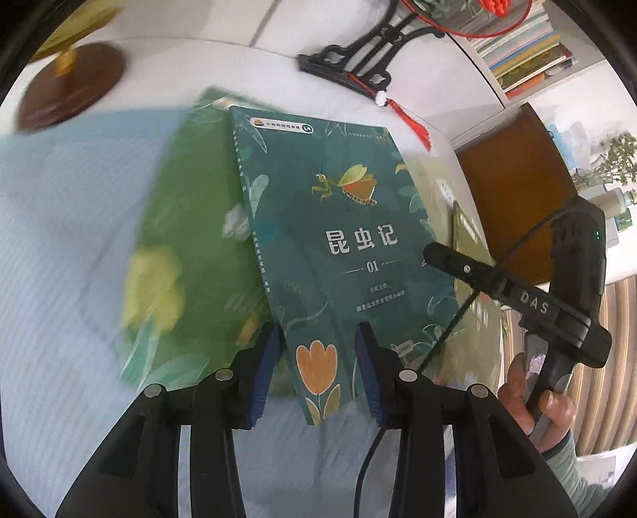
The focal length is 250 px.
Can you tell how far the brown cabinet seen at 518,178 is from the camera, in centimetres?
37.8 cm
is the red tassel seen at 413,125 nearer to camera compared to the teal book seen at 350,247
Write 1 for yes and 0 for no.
0
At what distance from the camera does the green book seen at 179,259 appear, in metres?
0.119 m
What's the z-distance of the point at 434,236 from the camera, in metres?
0.212 m
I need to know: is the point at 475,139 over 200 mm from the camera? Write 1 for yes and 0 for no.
1
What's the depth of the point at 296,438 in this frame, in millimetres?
130 mm
